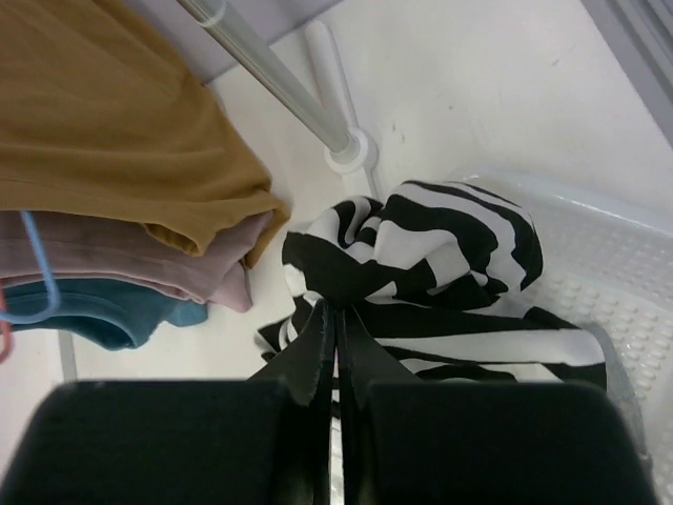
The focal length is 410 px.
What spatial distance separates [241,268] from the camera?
498 millimetres

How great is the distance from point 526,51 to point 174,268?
0.425 m

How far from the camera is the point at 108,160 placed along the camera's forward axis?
1.018 feet

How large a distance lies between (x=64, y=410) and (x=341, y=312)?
101mm

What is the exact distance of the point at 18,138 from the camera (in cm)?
25.6

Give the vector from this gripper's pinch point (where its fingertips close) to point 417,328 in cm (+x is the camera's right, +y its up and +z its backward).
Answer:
(3.1, -0.7, -0.5)

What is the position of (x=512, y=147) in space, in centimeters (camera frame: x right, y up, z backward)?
(18.0, 11.4, -42.9)

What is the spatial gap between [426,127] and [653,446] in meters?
0.366

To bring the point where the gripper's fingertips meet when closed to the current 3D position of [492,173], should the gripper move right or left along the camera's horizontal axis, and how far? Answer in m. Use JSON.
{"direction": "right", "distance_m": 0.124}

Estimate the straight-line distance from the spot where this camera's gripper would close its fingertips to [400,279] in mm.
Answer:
26

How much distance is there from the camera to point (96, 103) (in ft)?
1.112

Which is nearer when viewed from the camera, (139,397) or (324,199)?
(139,397)

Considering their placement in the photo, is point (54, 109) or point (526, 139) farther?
point (526, 139)

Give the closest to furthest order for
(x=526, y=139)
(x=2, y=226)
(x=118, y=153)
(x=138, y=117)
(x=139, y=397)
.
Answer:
(x=139, y=397) → (x=2, y=226) → (x=118, y=153) → (x=138, y=117) → (x=526, y=139)

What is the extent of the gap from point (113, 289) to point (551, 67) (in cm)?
48.6

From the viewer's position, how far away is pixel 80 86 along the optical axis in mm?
332

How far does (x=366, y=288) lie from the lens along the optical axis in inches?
5.69

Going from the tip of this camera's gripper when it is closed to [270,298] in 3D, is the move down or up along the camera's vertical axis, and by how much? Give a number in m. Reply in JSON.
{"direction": "down", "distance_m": 0.031}

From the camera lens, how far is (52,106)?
293mm

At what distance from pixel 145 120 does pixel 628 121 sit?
467 mm

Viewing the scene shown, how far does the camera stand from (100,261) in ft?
0.977

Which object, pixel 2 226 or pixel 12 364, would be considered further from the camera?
pixel 12 364

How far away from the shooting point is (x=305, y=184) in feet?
1.677

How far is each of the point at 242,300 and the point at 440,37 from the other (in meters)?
0.391

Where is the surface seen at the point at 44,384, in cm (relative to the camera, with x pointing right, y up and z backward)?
(-44.9, -19.3, -61.7)

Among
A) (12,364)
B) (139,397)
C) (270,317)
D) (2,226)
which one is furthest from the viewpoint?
(12,364)

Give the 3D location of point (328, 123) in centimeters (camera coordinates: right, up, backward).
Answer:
(-1.2, 13.2, -40.7)
